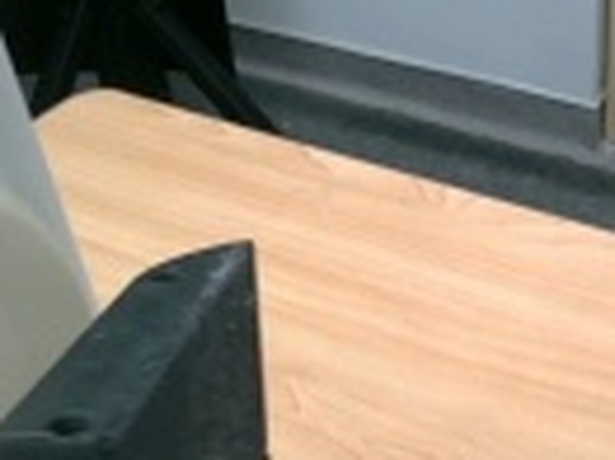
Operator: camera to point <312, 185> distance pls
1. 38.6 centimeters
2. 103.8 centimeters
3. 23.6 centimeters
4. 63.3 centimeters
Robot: 4
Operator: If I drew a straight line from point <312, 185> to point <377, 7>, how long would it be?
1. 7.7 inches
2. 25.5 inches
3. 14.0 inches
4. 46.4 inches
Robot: 4
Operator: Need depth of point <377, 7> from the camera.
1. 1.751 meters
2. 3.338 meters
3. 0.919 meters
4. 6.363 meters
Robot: 1
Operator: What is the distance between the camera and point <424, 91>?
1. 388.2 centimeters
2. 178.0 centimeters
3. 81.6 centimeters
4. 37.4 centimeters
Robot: 2
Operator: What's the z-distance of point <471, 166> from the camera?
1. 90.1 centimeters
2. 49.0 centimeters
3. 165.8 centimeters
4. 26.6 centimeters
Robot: 3
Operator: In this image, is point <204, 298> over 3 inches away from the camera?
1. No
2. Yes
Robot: 2
